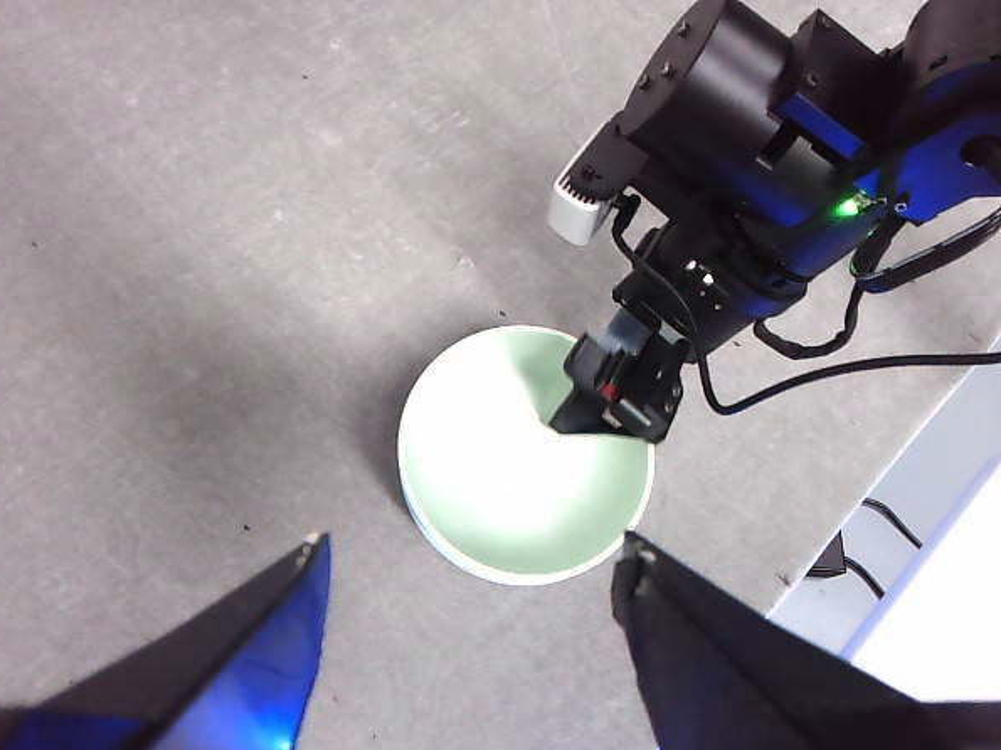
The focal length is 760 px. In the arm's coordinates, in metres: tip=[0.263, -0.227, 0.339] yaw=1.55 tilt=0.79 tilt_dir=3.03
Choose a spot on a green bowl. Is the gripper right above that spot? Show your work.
Green bowl: pixel (524, 503)
Spot straight below the gripper: (428, 695)
Error right in the image ≈ 0.055 m
Error up in the image ≈ 0.105 m
Image right, in the arm's axes = (cos(yaw), sin(yaw)) = (cos(1.55), sin(1.55)) = (0.021, 1.000)
Image up, in the arm's axes = (-sin(yaw), cos(yaw)) = (-1.000, 0.021)
Move = error right × image right + error up × image up = 0.055 × (0.021, 1.000) + 0.105 × (-1.000, 0.021) = (-0.104, 0.057) m
Goal = tip + move = (0.263, -0.227) + (-0.104, 0.057) = (0.159, -0.170) m
Length of the move = √((-0.104)² + 0.057²) = 0.119 m
Lined up (within 0.02 m)? 0.119 ≥ 0.02, so no
